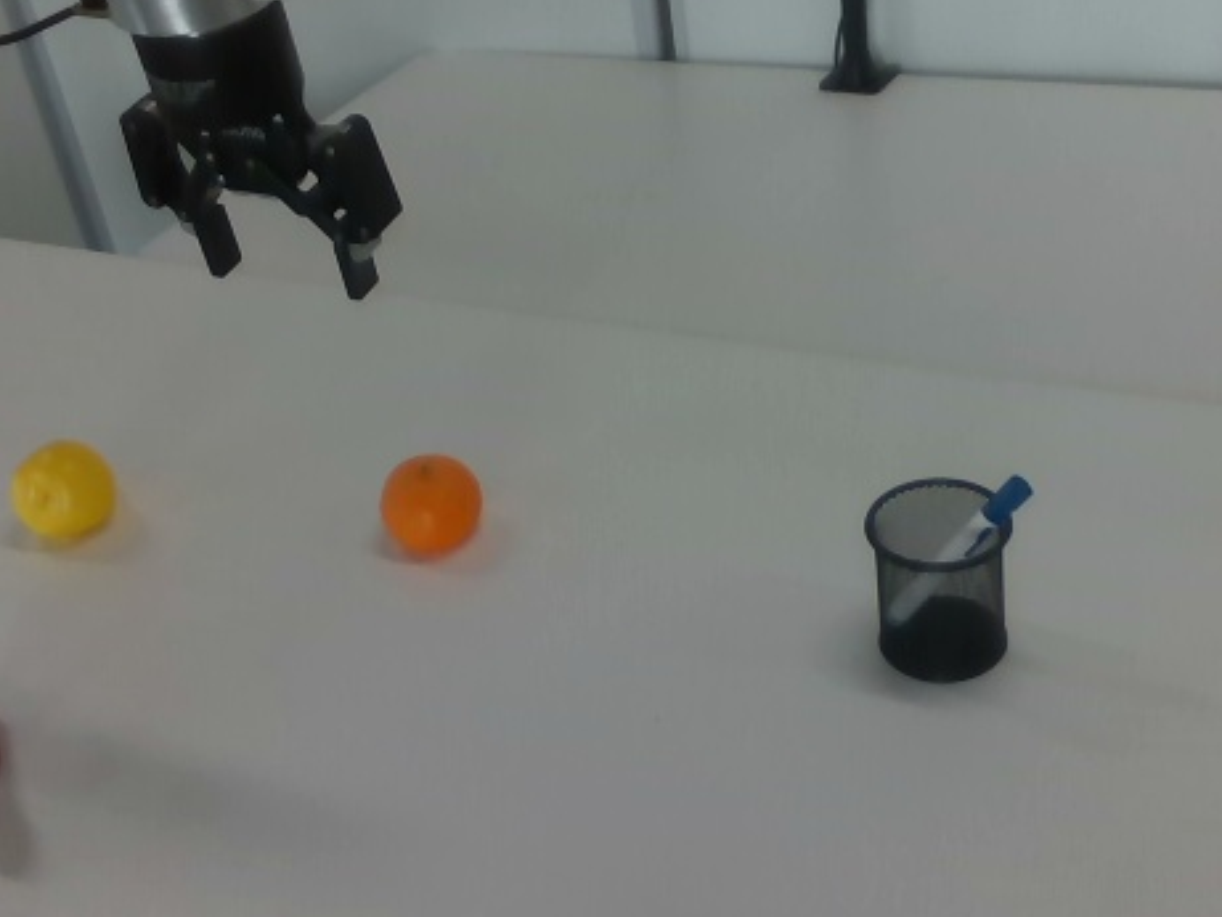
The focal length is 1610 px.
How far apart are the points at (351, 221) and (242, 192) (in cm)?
6.4
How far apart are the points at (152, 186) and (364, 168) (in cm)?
13.9
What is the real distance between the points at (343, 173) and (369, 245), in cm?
5.8
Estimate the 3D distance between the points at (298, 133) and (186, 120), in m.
0.056
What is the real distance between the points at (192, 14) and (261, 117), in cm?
6.6
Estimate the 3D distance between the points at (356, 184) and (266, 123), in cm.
5.4
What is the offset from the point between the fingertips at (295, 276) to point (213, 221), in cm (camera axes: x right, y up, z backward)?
-4.5, 3.1, 0.4
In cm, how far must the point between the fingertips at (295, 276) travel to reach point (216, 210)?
5.7
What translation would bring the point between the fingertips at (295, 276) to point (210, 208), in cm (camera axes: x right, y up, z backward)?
-4.6, 3.8, 0.6
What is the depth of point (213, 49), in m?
0.771
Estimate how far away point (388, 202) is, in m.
0.840
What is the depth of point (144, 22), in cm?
75.6
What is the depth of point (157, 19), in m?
0.753
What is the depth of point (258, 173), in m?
0.827
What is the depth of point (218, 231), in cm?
90.0
